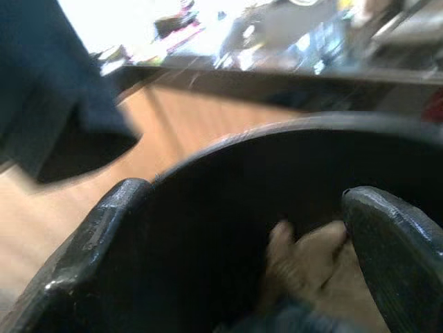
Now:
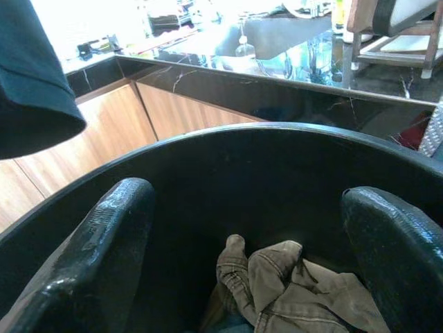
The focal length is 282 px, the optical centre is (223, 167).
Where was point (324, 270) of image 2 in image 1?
hidden
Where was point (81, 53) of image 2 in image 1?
hidden
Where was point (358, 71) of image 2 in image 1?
[372, 51]
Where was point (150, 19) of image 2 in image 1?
[154, 23]
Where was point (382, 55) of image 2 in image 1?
[397, 35]
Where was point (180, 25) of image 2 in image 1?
[183, 26]
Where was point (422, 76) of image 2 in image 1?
[441, 50]
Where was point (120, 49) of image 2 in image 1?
[128, 58]
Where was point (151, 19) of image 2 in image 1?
[155, 24]
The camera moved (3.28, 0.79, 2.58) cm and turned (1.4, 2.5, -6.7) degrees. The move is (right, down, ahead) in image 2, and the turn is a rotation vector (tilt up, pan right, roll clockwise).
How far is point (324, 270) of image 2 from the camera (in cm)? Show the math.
Same point in image 1: hidden, so can't triangulate
Depth by eye ≈ 28.2 cm
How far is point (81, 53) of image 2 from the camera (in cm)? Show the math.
Same point in image 1: hidden, so can't triangulate
Depth by eye ≈ 131.8 cm
